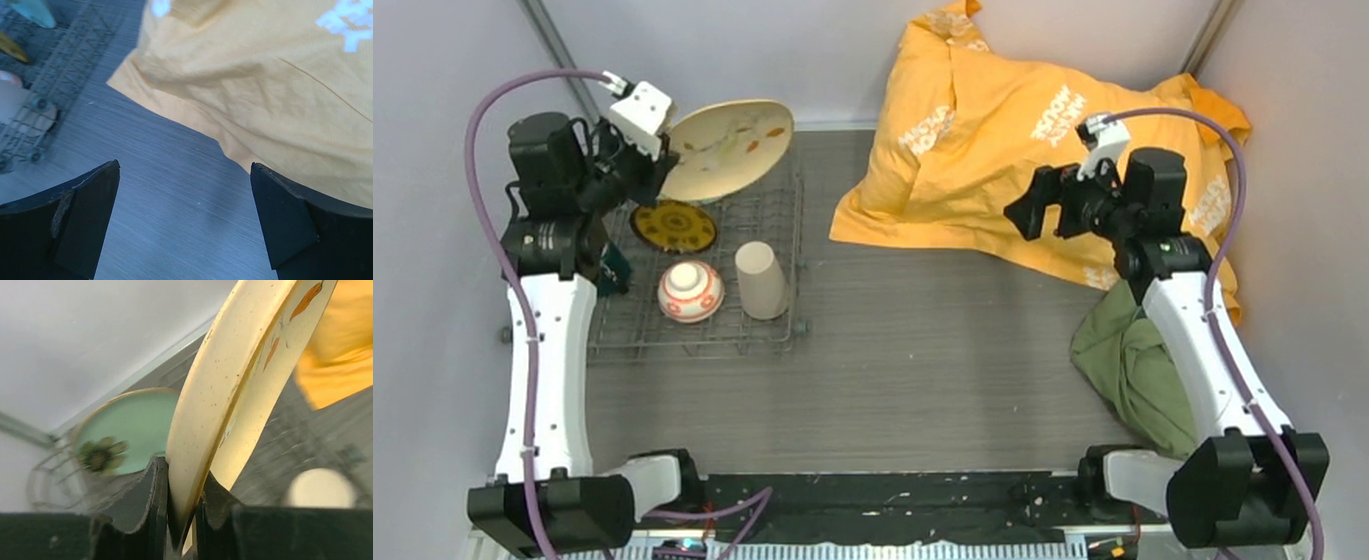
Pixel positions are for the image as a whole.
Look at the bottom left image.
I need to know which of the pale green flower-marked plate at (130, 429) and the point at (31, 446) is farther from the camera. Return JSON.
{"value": "point at (31, 446)"}

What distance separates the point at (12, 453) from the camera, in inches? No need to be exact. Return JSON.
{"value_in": 22}

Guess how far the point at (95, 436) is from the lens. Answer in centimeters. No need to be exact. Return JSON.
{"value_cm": 44}

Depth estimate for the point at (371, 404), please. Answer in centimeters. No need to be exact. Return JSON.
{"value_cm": 46}

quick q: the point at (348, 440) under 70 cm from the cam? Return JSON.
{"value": true}

